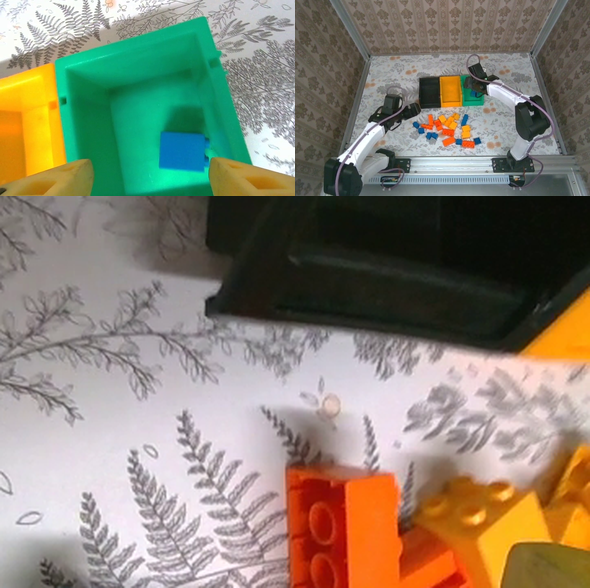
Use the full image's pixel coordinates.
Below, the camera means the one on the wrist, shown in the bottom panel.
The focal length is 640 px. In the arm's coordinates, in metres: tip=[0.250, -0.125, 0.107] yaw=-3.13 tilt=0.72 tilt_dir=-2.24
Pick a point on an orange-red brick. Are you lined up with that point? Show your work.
Orange-red brick: at (344, 578)
Spot straight below the gripper: (56, 495)
Gap right in the image ≈ 0.077 m
Gap up in the image ≈ -0.027 m
Image right, in the arm's axes = (cos(yaw), sin(yaw)) = (cos(-3.13), sin(-3.13)) = (-1.000, -0.012)
Image up, in the arm's axes = (-sin(yaw), cos(yaw)) = (0.012, -1.000)
Move = gap right * image right + gap up * image up = 0.077 * (-1.000, -0.012) + (-0.027) * (0.012, -1.000) = (-0.077, 0.026) m
Target = tip + move = (0.250, -0.125) + (-0.077, 0.026) = (0.173, -0.099) m
Length of the move = sqrt((-0.077)^2 + 0.026^2) = 0.081 m
Lined up (within 0.02 m)? 0.081 >= 0.02, so no
